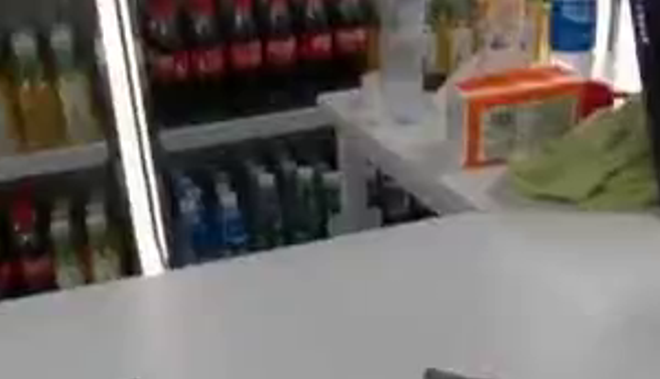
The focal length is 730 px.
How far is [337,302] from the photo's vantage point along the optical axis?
59.7cm

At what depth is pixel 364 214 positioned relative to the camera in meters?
1.34

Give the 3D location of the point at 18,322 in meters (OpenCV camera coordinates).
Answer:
(-0.261, 0.111, 0.584)

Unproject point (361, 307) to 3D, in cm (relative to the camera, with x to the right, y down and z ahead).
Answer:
(2.5, 9.5, 58.8)

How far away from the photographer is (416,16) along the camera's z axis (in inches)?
41.32

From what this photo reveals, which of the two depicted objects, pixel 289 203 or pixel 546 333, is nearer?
pixel 546 333

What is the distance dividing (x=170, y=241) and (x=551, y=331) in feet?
3.13

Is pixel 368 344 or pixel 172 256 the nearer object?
pixel 368 344

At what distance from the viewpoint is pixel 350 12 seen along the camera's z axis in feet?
4.71

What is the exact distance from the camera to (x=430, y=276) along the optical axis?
0.63m

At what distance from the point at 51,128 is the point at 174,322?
0.87m

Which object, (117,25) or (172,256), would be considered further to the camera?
(172,256)

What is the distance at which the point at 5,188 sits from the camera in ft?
4.82

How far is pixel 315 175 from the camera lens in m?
1.51

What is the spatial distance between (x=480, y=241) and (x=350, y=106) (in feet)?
1.80

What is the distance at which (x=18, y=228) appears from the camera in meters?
1.33

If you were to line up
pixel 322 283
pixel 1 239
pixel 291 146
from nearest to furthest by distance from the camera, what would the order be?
pixel 322 283
pixel 1 239
pixel 291 146

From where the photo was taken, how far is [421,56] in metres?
1.08

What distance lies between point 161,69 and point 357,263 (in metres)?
0.80

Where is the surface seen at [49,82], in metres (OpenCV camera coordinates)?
(-0.512, -0.194, 1.302)

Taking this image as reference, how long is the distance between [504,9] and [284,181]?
1.844 ft

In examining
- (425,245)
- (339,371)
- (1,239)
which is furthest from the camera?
(1,239)

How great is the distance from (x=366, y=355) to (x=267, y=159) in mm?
1100
